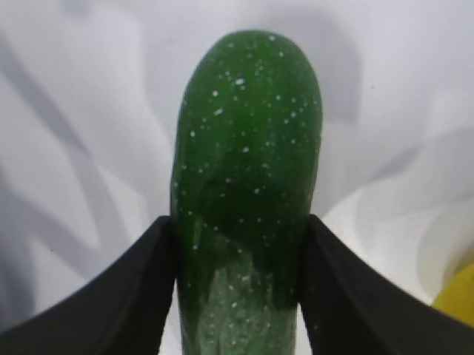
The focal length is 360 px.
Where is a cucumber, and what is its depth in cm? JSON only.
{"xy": [249, 133], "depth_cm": 8.9}
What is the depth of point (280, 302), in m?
0.10
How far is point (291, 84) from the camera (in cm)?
9.2
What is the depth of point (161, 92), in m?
0.13
